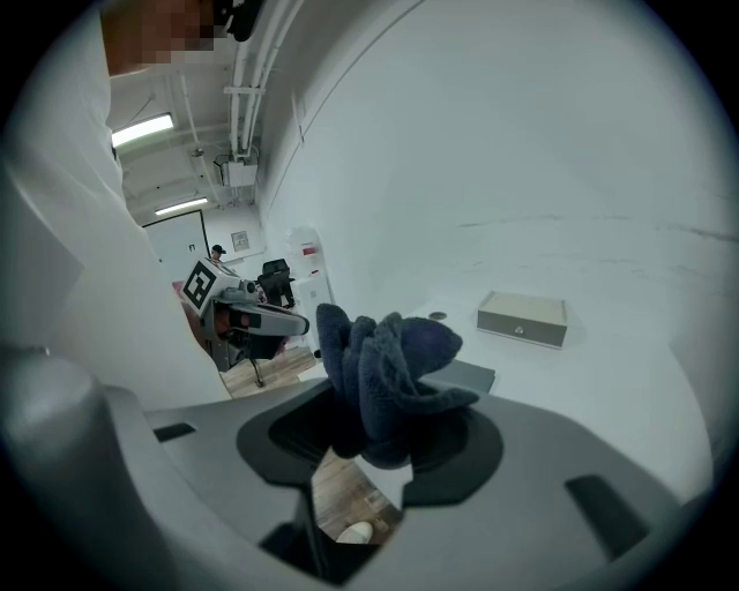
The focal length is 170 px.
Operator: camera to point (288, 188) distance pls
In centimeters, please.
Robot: 172.8 cm.
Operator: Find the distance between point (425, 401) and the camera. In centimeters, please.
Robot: 7.4 cm.
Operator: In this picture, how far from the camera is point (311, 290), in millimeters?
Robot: 1468 mm.
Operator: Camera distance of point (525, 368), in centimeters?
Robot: 29.3 cm.
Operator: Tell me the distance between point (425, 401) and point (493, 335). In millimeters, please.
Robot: 496 mm.
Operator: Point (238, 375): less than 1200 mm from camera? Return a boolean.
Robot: False
